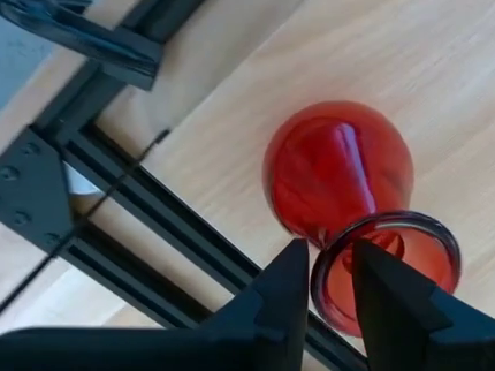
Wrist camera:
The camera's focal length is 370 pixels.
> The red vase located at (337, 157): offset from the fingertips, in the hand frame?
0.6cm to the right, then 1.9cm up, then 3.8cm forward.
